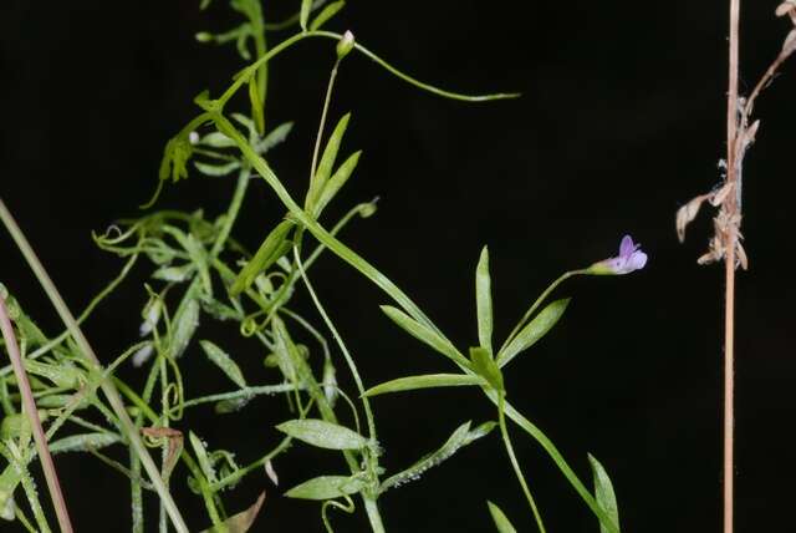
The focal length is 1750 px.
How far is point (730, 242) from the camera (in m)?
0.170
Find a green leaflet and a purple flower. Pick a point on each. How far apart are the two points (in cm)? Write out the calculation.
Green leaflet: at (423, 382), depth ≈ 17.7 cm
Purple flower: at (622, 260), depth ≈ 18.4 cm
Offset in the image plane ≈ 2.4 cm
Depth offset = 18.4 - 17.7 = 0.7 cm
Total distance = sqrt(offset in the image plane^2 + depth offset^2) = sqrt(2.4^2 + 0.7^2) = 2.5 cm
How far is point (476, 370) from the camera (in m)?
0.176
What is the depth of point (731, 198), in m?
0.170
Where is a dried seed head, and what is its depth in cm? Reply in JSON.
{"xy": [688, 214], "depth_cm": 17.0}
